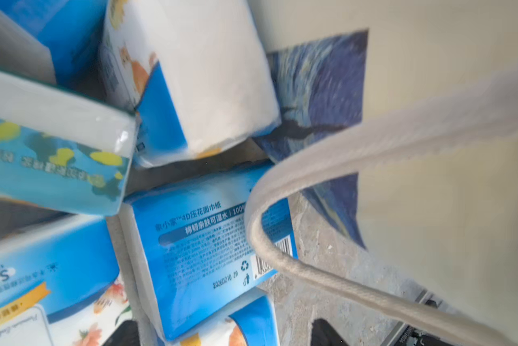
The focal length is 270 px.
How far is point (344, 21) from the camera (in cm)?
11.5
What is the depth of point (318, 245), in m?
0.352
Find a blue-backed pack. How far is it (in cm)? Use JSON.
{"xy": [198, 265], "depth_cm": 19.1}
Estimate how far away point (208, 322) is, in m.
0.201
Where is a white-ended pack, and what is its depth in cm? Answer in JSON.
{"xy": [184, 68], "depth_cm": 12.7}
